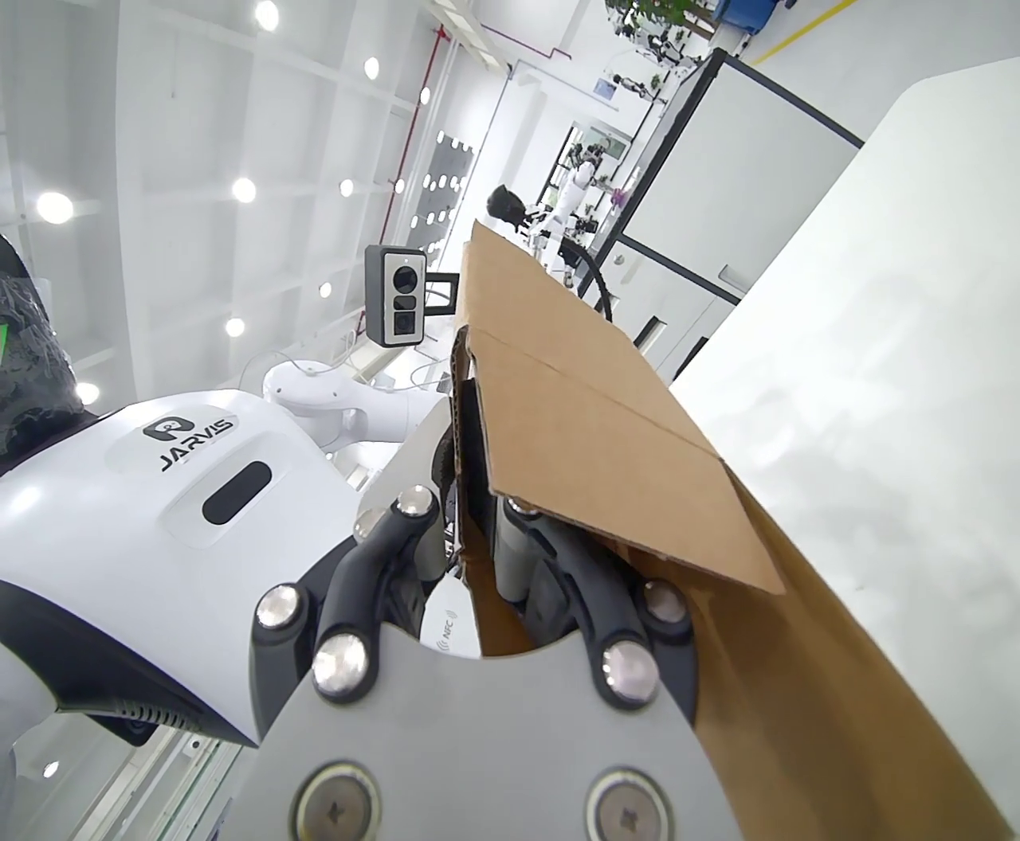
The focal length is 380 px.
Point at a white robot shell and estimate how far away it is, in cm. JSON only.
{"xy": [154, 526], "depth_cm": 26.0}
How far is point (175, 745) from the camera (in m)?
4.12
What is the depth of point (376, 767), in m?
0.05
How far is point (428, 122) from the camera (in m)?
6.02
